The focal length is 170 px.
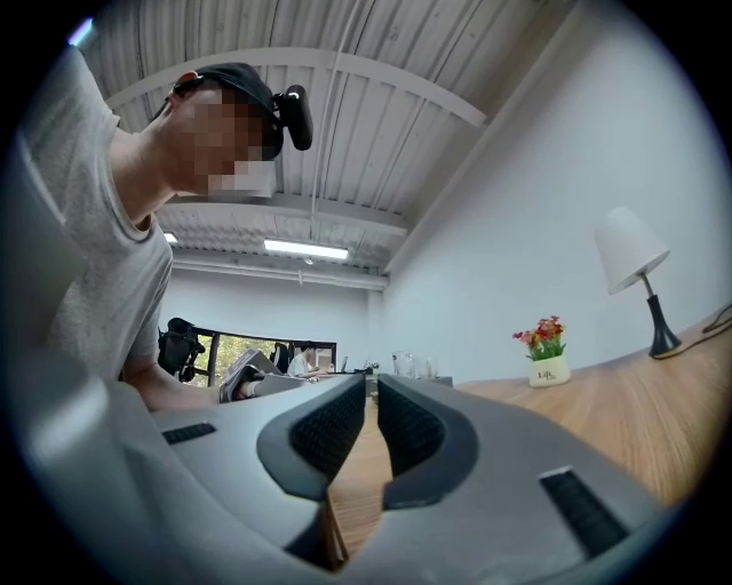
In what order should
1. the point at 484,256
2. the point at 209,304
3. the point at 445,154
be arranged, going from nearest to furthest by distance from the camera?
1. the point at 484,256
2. the point at 445,154
3. the point at 209,304

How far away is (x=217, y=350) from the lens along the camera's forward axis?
292.9 centimetres

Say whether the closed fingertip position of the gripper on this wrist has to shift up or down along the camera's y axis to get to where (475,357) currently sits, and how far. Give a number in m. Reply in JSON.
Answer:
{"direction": "down", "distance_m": 0.520}

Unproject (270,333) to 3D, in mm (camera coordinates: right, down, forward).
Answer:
(-2000, 851, 3176)

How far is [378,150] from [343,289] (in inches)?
107.28

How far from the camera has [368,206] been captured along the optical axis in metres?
2.349

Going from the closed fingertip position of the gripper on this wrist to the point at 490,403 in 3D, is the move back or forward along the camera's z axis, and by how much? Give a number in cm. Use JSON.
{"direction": "back", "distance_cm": 4.7}

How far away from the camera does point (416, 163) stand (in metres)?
1.741

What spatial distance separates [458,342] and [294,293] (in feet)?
10.356

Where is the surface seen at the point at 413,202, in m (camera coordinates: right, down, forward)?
(0.626, -1.261, 2.280)

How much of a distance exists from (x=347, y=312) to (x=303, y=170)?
2.697m

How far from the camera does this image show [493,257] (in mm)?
1227

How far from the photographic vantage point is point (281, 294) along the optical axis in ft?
11.212

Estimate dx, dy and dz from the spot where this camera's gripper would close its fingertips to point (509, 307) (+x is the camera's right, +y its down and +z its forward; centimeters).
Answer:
(103.7, 7.2, 96.6)

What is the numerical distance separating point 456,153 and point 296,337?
383.0 cm

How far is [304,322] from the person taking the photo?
3.385 meters

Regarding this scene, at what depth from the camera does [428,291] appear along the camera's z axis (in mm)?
2091

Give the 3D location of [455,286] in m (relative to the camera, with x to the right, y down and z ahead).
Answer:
(0.870, -0.049, 1.646)

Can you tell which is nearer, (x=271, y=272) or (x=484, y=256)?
(x=484, y=256)

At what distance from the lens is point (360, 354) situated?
11.419 feet

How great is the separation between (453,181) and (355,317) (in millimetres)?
2978

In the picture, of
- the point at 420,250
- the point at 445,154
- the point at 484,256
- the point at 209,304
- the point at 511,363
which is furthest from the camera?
the point at 209,304

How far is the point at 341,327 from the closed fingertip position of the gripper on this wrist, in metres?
3.554

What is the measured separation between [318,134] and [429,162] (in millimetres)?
1278

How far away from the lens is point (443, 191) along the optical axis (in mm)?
1688

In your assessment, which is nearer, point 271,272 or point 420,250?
point 420,250
